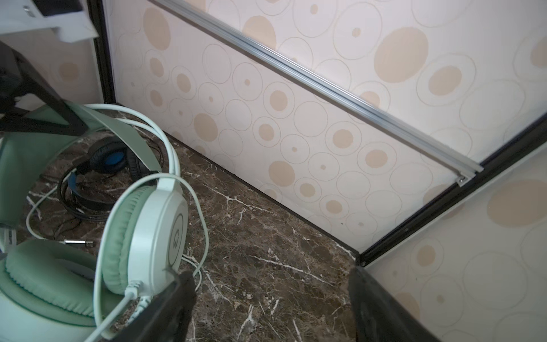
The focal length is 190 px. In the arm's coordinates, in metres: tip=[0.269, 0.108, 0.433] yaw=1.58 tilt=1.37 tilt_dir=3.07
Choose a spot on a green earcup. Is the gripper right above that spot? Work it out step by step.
Green earcup: at (148, 237)
Spot straight below the gripper: below the picture
Gap right in the picture ≈ -0.078 m
Gap up in the picture ≈ 0.048 m
Picture right, in the arm's axes = (cos(yaw), sin(yaw)) = (cos(1.58), sin(1.58)) = (-0.009, 1.000)
Picture up, in the arm's axes = (-sin(yaw), cos(yaw)) = (-1.000, -0.009)
Move = gap right × picture right + gap up × picture up = -0.078 × (-0.009, 1.000) + 0.048 × (-1.000, -0.009) = (-0.047, -0.078) m
New position = tip + move = (0.269, 0.108) + (-0.047, -0.078) = (0.222, 0.030) m
Distance to move = √((-0.047)² + (-0.078)²) = 0.091 m
Lined up (within 0.02 m)? 0.091 ≥ 0.02, so no
